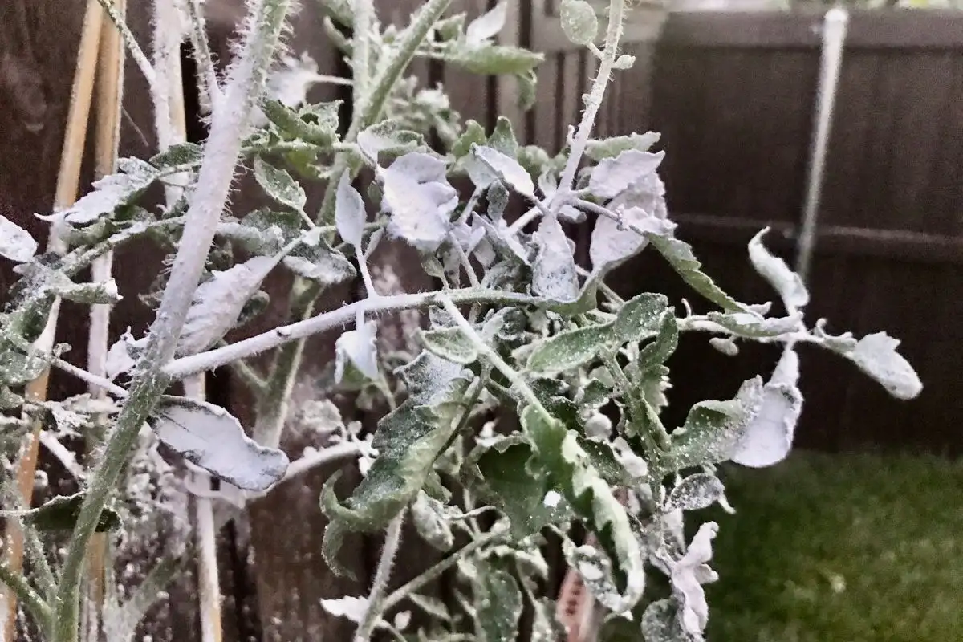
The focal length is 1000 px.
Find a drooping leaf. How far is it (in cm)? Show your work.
Location: (400, 450)
Edge pixels: (329, 564), (454, 363)
Apparent span = √((454 - 329)² + (564 - 363)²) = 237 px
Real span ≈ 7.6 cm
Distance from the camera = focal length × real span / apparent span = 1000 × 7.6 / 237 = 32.1 cm
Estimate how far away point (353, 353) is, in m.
0.33
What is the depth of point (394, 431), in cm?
33.8
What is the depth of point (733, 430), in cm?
35.1
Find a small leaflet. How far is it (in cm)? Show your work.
Location: (217, 443)
Edge pixels: (155, 407), (278, 479)
Apparent span = √((278 - 155)² + (479 - 407)²) = 143 px
Real span ≈ 4.9 cm
Distance from the camera = focal length × real span / apparent span = 1000 × 4.9 / 143 = 34.3 cm
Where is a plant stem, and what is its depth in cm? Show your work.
Location: (334, 323)
Edge pixels: (164, 368), (550, 305)
Apparent span = √((550 - 164)² + (368 - 305)²) = 391 px
Real span ≈ 13.3 cm
Distance from the camera = focal length × real span / apparent span = 1000 × 13.3 / 391 = 34.0 cm
